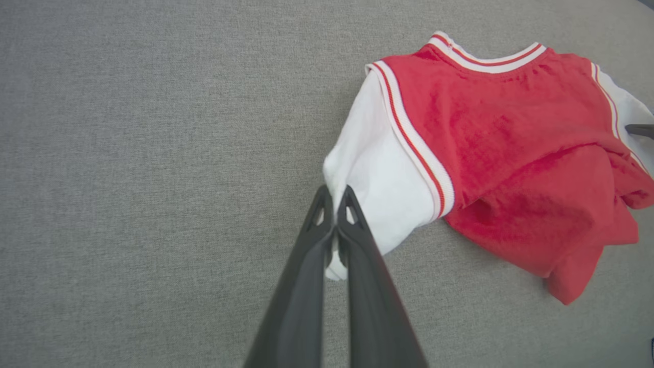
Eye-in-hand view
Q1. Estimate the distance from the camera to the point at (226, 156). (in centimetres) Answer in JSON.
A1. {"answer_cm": 18.2}

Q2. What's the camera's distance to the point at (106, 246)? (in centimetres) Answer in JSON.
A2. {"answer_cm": 15.8}

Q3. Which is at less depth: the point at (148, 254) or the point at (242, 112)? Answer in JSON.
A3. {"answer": "point at (148, 254)"}

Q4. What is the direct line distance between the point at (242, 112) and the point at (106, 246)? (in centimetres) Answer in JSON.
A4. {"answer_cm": 12.8}

